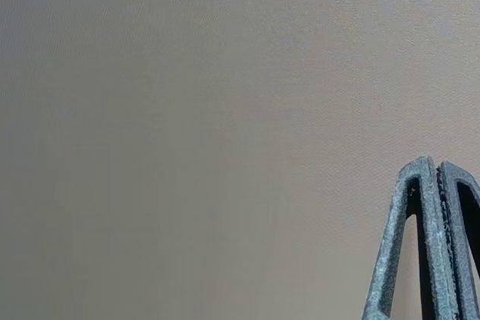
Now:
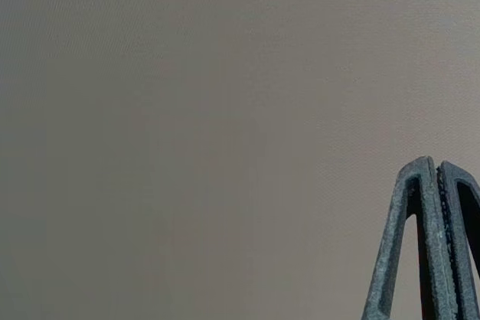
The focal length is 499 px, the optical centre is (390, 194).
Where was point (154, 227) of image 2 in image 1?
[6, 237]
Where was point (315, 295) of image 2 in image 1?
[182, 300]
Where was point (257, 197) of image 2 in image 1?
[102, 205]
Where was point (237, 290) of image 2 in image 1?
[104, 297]
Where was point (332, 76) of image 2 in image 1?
[149, 83]
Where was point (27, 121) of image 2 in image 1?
out of view
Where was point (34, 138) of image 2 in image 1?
out of view
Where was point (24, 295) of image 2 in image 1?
out of view
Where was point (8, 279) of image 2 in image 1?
out of view
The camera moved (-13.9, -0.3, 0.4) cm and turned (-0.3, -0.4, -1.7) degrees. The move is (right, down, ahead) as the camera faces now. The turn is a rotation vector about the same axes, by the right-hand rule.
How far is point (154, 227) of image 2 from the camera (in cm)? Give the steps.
In image 1: (6, 237)
Lens distortion: too large to triangulate
Depth by eye ≈ 45.9 cm
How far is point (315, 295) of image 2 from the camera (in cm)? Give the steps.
In image 1: (182, 300)
Lens distortion: small
With the camera's turn undone = (182, 300) rotated by (0.3, 0.4, 1.7) degrees = (183, 291)
Parallax in x = 183 - 315 = -132 px
Pixels from centre = 183 - 390 = -207 px
Depth = (focal length × move right - pixels from centre × move ahead) / parallax = (499 × (-13.9) - (-207) × 0.4) / (-132) = (-6936.1 - (-82.8)) / (-132) = -6853.3 / (-132) = 51.9 cm
